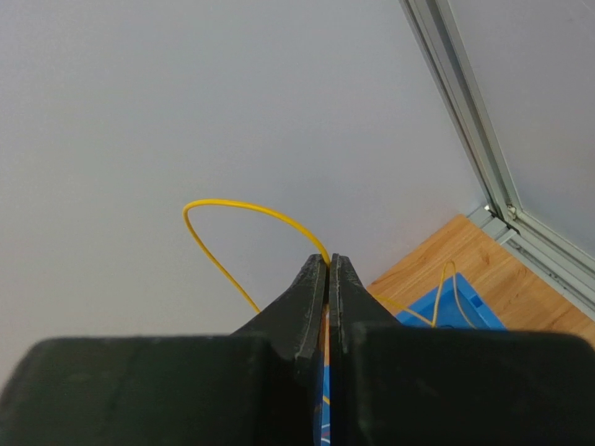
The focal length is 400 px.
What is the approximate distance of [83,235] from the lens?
39.7 centimetres

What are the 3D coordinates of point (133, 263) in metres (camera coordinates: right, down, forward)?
(-0.171, 0.043, 0.431)

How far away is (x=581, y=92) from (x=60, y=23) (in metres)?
0.391

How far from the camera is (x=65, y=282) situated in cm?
41.8

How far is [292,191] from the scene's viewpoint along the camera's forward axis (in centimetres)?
44.4

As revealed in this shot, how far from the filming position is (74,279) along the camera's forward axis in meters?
0.419

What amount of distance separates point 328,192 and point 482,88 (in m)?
0.198

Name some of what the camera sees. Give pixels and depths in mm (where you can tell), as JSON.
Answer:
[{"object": "blue bin", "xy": [445, 313], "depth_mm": 383}, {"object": "yellow cable", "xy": [224, 202]}]

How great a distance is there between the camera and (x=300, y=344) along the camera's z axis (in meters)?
0.069

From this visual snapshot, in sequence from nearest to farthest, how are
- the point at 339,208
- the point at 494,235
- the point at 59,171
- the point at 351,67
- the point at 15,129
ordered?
1. the point at 15,129
2. the point at 59,171
3. the point at 351,67
4. the point at 339,208
5. the point at 494,235

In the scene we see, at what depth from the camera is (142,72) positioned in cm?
33.8

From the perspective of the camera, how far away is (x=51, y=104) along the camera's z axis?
13.05 inches

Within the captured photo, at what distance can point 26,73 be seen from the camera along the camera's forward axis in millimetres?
316

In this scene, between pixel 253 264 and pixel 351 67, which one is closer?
pixel 351 67

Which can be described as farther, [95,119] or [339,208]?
[339,208]

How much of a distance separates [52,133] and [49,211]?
7.5cm

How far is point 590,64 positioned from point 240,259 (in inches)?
14.70

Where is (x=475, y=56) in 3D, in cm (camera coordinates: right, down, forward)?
(17.3, -16.2, 37.3)
